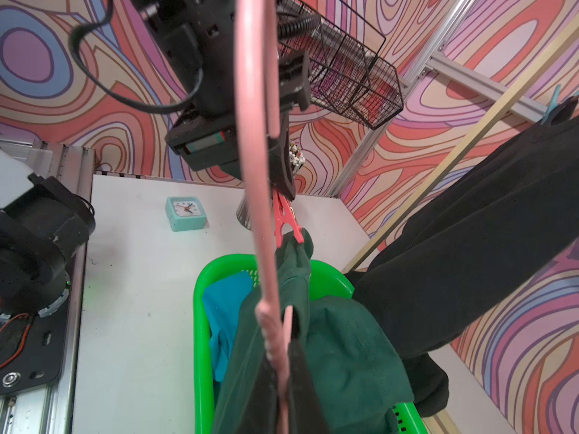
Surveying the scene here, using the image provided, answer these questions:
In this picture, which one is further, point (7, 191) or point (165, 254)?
point (165, 254)

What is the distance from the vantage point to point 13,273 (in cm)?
20.6

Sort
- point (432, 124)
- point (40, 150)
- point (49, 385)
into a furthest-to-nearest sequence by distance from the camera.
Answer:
point (432, 124), point (40, 150), point (49, 385)

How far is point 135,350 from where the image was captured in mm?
303

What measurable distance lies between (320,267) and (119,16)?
509 millimetres

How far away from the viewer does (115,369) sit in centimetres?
28.1

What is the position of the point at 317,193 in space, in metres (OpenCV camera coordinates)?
(0.104, -0.082, 0.918)

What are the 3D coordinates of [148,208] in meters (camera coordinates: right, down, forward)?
(-0.270, -0.016, 0.459)

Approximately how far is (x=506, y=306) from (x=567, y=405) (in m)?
0.177

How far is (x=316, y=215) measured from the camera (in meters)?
0.727

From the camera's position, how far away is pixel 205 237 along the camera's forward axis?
1.568ft

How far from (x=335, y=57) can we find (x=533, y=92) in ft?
1.421

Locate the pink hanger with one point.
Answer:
(256, 187)

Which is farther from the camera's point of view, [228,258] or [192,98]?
[228,258]

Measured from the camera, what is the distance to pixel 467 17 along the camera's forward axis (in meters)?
0.621

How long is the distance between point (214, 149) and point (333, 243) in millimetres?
537

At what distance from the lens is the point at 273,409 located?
6.1 centimetres

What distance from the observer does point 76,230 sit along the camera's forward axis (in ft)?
0.788
